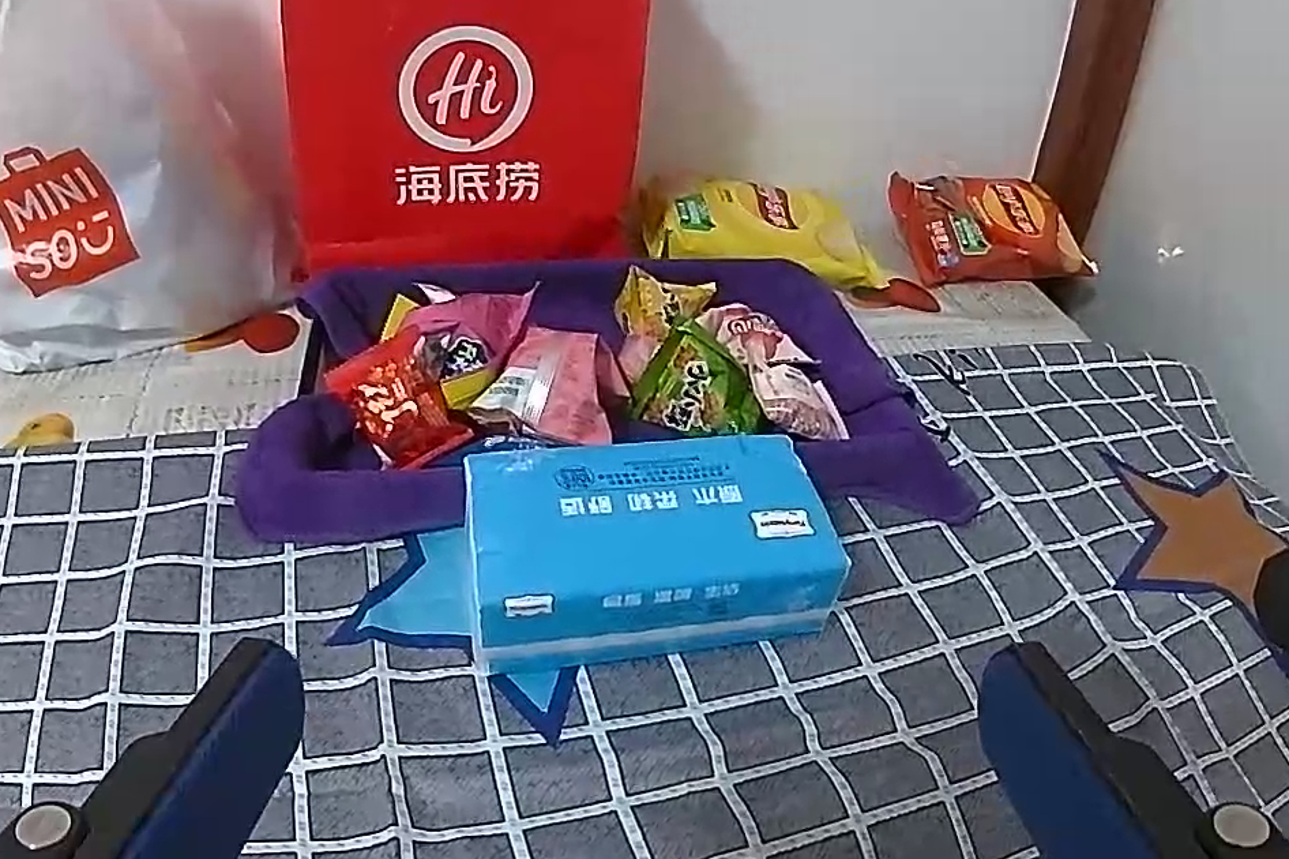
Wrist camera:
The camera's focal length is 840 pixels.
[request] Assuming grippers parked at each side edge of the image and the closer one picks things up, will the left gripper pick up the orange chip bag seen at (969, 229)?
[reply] no
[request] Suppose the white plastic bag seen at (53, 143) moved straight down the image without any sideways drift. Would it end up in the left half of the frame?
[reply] yes
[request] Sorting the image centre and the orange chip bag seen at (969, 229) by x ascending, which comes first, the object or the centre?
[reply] the centre
